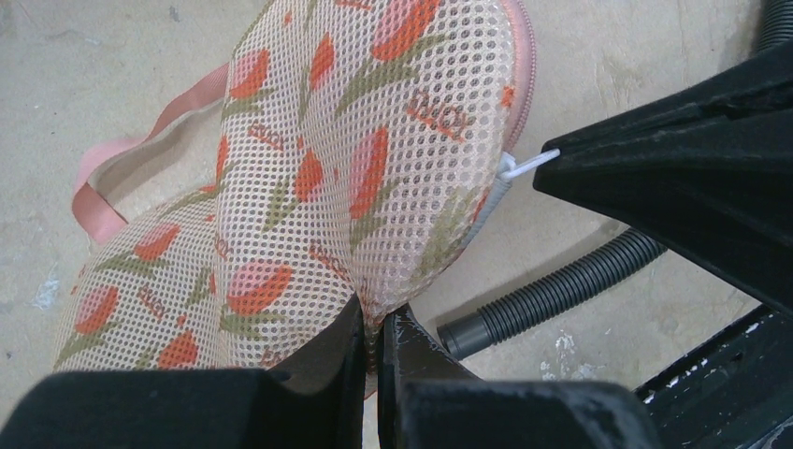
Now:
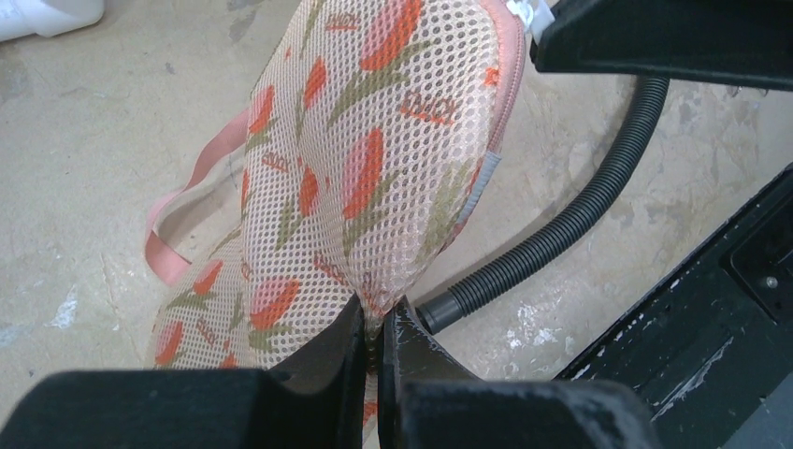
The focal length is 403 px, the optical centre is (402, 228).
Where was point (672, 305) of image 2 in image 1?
[745, 353]
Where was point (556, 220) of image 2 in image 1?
[619, 240]
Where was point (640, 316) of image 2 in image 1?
[702, 362]
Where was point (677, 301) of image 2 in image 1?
[752, 349]
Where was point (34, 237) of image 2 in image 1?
[14, 204]
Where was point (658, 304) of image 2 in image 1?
[728, 350]
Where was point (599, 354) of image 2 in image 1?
[647, 400]
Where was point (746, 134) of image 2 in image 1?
out of view
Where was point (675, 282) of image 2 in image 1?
[753, 326]
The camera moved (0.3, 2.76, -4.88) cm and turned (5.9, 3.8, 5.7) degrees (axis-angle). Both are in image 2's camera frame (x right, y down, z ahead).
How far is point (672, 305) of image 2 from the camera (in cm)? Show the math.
Same point in image 1: (745, 353)
Lens distortion: small
With the camera's turn undone = (745, 353) rotated by (-5.9, -3.8, -5.7) degrees = (724, 359)
Disparity in y = 359 - 305 = 54 px
Pixels from centre = 359 - 228 = 131 px
Depth = (focal length * move down - pixels from centre * move ahead) / disparity = (403 * 2.76 - 131 * (-4.88)) / 54 = (1112.28 - (-639.28)) / 54 = 1751.56 / 54 = 32.4 cm
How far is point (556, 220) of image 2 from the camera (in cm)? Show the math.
Same point in image 1: (619, 240)
Lens distortion: small
With the camera's turn undone = (619, 240) rotated by (-5.9, -3.8, -5.7) degrees = (589, 261)
Disparity in y = 261 - 220 = 41 px
Pixels from centre = 261 - 228 = 33 px
Depth = (focal length * move down - pixels from centre * move ahead) / disparity = (403 * 2.76 - 33 * (-4.88)) / 41 = (1112.28 - (-161.04)) / 41 = 1273.32 / 41 = 31.1 cm
